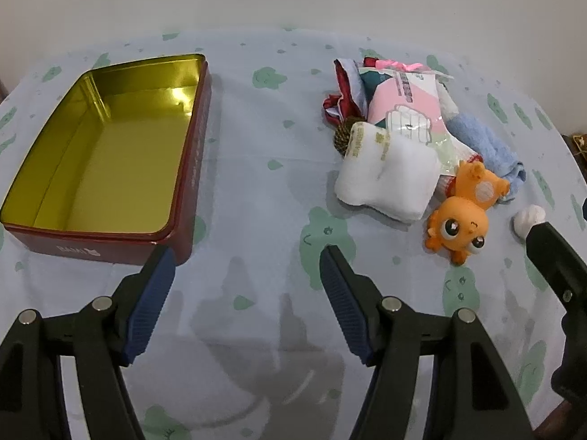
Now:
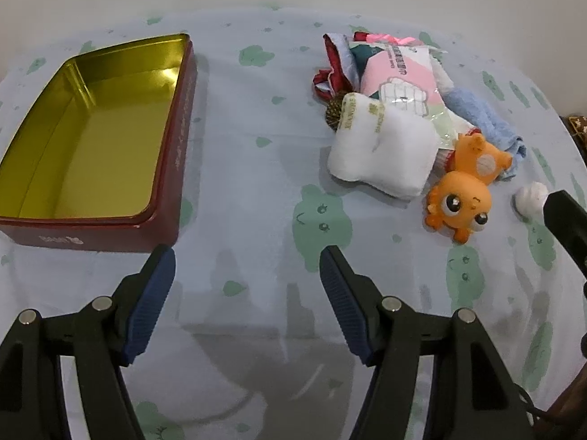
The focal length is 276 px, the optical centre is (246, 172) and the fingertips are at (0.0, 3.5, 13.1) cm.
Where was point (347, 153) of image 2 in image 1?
[353, 179]
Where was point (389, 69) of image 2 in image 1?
[396, 96]
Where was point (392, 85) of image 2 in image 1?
[398, 113]
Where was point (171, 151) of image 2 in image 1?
[188, 171]
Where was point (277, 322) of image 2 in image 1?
[283, 335]
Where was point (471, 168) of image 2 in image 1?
[470, 194]
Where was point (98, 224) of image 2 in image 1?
[116, 239]
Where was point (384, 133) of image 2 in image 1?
[389, 161]
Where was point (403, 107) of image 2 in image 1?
[408, 134]
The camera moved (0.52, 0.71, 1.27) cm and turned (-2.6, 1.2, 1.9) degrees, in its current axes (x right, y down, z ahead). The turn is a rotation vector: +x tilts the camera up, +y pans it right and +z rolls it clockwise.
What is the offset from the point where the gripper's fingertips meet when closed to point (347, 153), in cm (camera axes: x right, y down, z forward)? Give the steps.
Match in image 1: (353, 179)
Lens distortion: too large to triangulate
Depth: about 18.1 cm
Right of the camera: about 7.0 cm
Down from the camera: about -1.4 cm
Offset = (right, down, depth) - fingertips = (7.0, -1.4, 18.1) - (0.0, 3.5, 13.1) = (7.0, -4.9, 5.0) cm
Between the fingers? no
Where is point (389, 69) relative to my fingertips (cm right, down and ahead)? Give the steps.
Match in image 1: (396, 96)
Lens distortion: too large to triangulate
Depth: about 21.0 cm
Right of the camera: about 12.8 cm
Down from the camera: about -9.3 cm
Offset = (right, down, depth) - fingertips = (12.8, -9.3, 21.0) - (0.0, 3.5, 13.1) = (12.8, -12.8, 7.9) cm
Between the fingers? no
